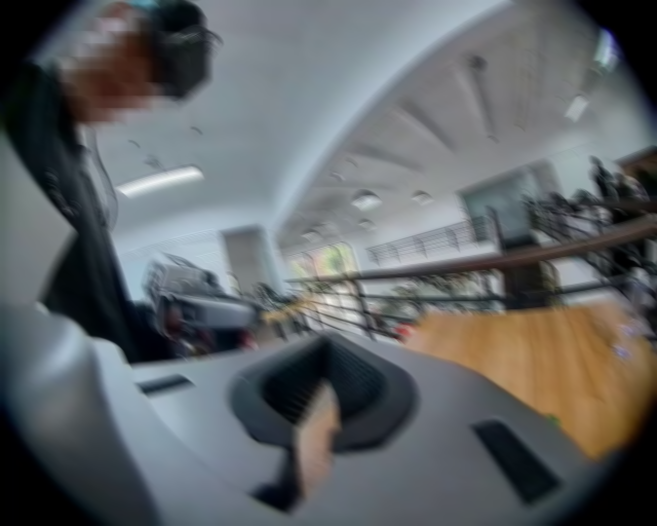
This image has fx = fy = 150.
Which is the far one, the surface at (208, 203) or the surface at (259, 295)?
Looks like the surface at (208, 203).
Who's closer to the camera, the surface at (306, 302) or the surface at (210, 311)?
The surface at (210, 311) is closest.
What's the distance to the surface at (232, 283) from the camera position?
That's 8.3 ft.
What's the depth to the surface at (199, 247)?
The camera is 7.7 ft from the surface at (199, 247).
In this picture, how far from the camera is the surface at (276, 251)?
Depth: 9.8 ft.
